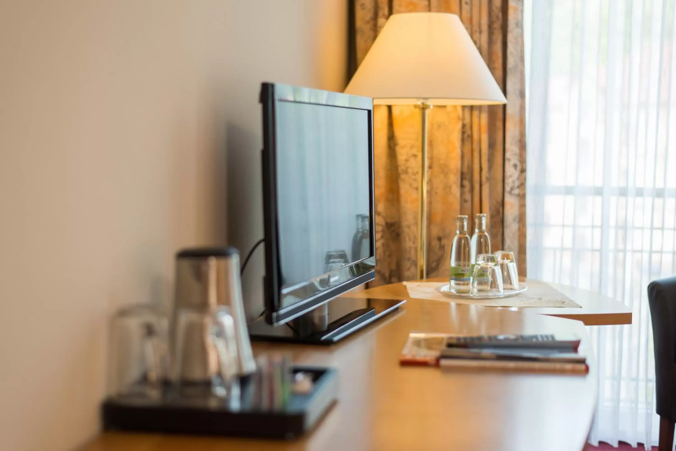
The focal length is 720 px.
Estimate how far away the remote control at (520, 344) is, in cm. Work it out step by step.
Edges: (445, 339), (579, 343)
Real span across the line of sight: about 25.3 cm
Span in the image = sqrt((579 - 445)^2 + (343 - 339)^2) = 134 px
Depth = focal length * real span / span in the image = 720 * 25.3 / 134 = 135.9 cm
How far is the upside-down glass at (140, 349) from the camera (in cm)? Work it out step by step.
Edges: (133, 304), (129, 389)
Real span across the line of sight: about 11.4 cm
Span in the image = sqrt((133 - 129)^2 + (389 - 304)^2) = 85 px
Depth = focal length * real span / span in the image = 720 * 11.4 / 85 = 96.6 cm
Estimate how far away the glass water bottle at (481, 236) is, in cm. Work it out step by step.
Edges: (475, 217), (475, 262)
Real span across the line of sight: about 13.8 cm
Span in the image = 262 - 217 = 45 px
Depth = focal length * real span / span in the image = 720 * 13.8 / 45 = 220.8 cm
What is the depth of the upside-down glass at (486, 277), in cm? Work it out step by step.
Edges: (486, 262), (486, 295)
Real span across the line of sight: about 9.6 cm
Span in the image = 295 - 262 = 33 px
Depth = focal length * real span / span in the image = 720 * 9.6 / 33 = 209.5 cm
